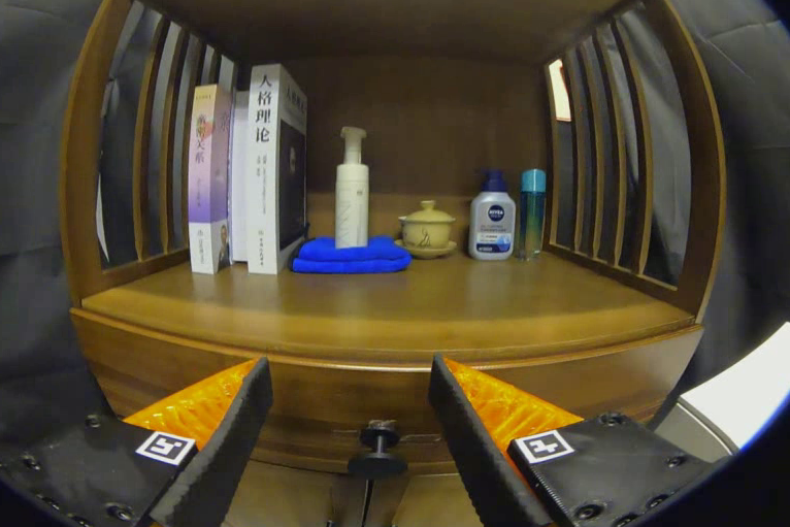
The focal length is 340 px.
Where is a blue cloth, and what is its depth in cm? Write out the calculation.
Location: (373, 259)
Edges: (298, 254), (408, 254)
Size in the image = 408 - 298 = 110 px
Physical size ≈ 12.4 cm
Distance = focal length * physical size / size in the image = 340 * 12.4 / 110 = 38.3 cm
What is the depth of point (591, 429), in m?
0.06
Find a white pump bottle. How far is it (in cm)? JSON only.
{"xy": [351, 171], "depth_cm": 42.5}
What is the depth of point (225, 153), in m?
0.36
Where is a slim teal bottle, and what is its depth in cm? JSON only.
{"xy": [534, 176], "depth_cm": 41.5}
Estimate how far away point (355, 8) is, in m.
0.34
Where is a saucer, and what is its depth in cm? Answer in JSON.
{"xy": [433, 251], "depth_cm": 43.6}
